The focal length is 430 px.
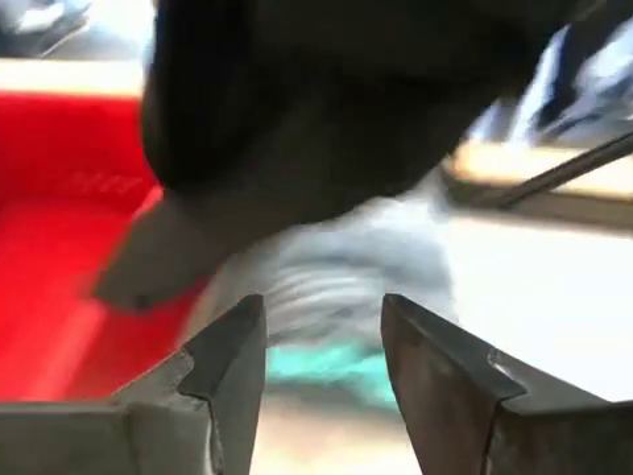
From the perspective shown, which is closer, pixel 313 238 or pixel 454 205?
pixel 313 238

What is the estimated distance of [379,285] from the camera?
40.5cm

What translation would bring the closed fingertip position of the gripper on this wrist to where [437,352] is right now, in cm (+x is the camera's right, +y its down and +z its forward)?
(2.0, 0.0, -3.2)

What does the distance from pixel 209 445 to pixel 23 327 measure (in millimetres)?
573

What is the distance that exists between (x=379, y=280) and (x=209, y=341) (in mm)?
341

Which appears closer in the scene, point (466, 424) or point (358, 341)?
point (466, 424)

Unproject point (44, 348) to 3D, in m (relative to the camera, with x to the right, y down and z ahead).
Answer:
(-0.327, 0.134, 0.484)

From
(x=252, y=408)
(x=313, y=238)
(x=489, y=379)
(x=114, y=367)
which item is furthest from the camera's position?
(x=313, y=238)

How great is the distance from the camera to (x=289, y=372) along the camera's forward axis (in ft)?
1.442

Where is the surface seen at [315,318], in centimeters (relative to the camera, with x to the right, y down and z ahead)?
(-0.1, 7.5, 39.5)

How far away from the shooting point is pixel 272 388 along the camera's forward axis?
0.472 m

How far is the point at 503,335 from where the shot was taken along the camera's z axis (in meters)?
0.526

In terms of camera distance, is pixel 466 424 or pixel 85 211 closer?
pixel 466 424

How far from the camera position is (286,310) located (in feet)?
1.330

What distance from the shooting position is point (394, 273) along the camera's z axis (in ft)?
1.372

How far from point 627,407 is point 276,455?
1.468 ft

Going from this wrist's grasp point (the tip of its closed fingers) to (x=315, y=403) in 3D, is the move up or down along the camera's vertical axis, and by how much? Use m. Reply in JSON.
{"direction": "down", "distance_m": 0.162}

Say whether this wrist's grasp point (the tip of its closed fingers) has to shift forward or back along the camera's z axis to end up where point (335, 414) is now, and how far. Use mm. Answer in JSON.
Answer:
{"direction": "forward", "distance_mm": 350}

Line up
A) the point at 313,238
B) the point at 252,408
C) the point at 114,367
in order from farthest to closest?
the point at 313,238
the point at 114,367
the point at 252,408

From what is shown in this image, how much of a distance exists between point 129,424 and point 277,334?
38.6 cm

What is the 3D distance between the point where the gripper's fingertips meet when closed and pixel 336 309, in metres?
0.287

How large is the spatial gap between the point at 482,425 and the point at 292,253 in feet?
1.254

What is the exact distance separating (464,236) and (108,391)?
0.518 meters

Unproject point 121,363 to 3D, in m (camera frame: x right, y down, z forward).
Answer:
(-0.150, 0.097, 0.317)

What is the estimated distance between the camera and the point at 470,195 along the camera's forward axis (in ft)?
2.280

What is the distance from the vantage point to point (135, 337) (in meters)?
0.336

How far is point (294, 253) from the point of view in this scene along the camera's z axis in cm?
44.2
